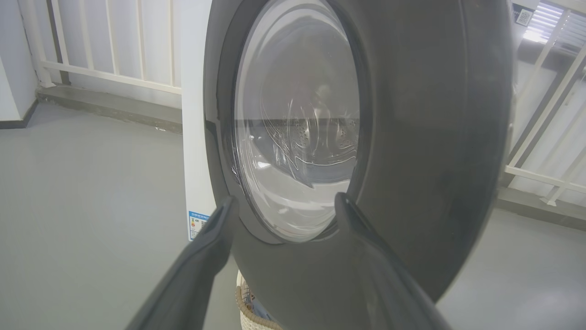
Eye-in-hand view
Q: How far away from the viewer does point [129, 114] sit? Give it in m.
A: Roughly 1.38 metres from the viewpoint.
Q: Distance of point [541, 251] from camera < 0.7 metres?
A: No.
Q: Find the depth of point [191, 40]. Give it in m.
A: It's roughly 0.42 metres from the lens.
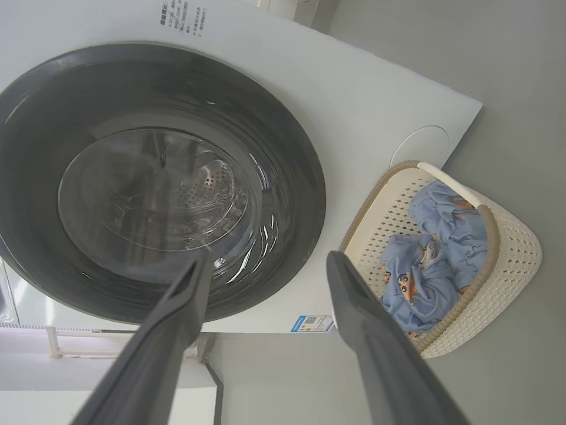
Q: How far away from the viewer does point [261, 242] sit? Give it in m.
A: Roughly 0.50 metres from the viewpoint.
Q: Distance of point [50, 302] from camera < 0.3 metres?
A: No.
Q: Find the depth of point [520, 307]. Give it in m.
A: It's roughly 0.41 metres from the lens.
